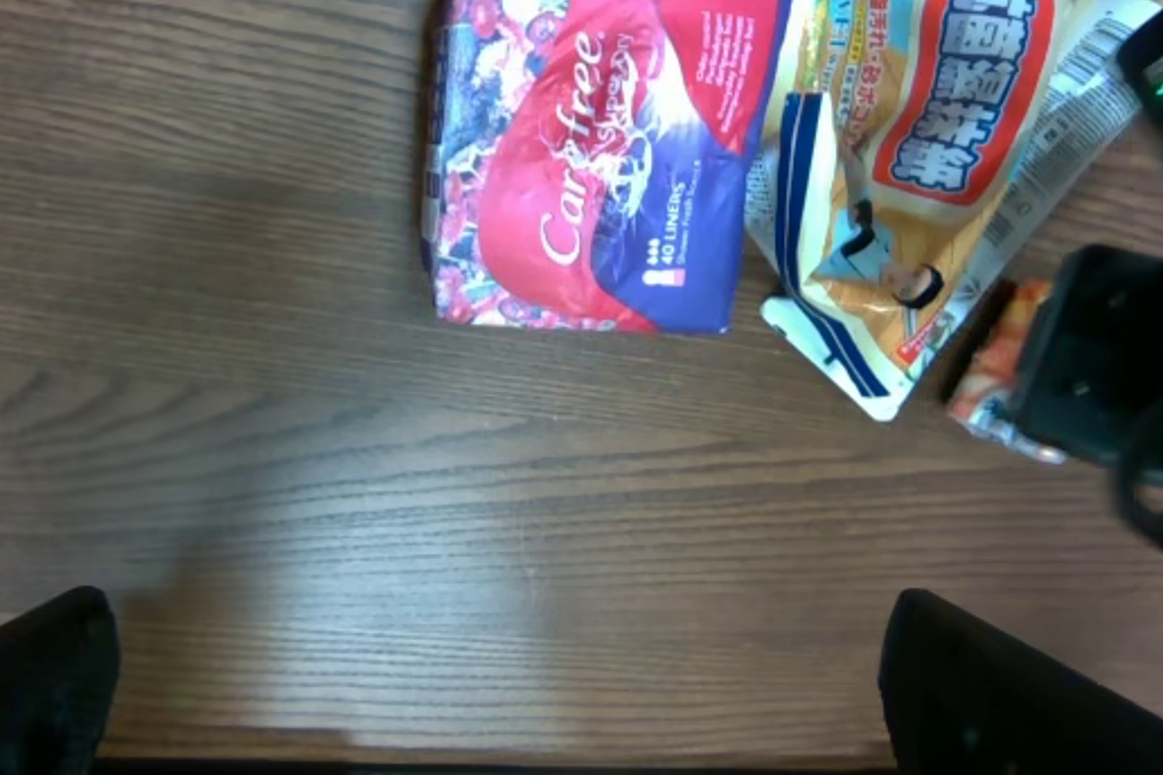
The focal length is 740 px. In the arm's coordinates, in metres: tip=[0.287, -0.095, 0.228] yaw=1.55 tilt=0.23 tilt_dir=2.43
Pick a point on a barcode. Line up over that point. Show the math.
Barcode: pixel (1082, 64)
Going straight down, the gripper lands at: (406, 300)
Offset right in the image ≈ 0.263 m
Offset up in the image ≈ 0.098 m
Image right, in the arm's axes = (cos(yaw), sin(yaw)) = (cos(1.55), sin(1.55)) = (0.021, 1.000)
Image up, in the arm's axes = (-sin(yaw), cos(yaw)) = (-1.000, 0.021)
Move = offset right · image right + offset up · image up = 0.263 · (0.021, 1.000) + 0.098 · (-1.000, 0.021) = (-0.092, 0.265) m
Target = tip + move = (0.287, -0.095) + (-0.092, 0.265) = (0.195, 0.170) m
Length of the move = √((-0.092)² + 0.265²) = 0.281 m
Lined up to begin with (within 0.02 m)? 0.281 ≥ 0.02, so no
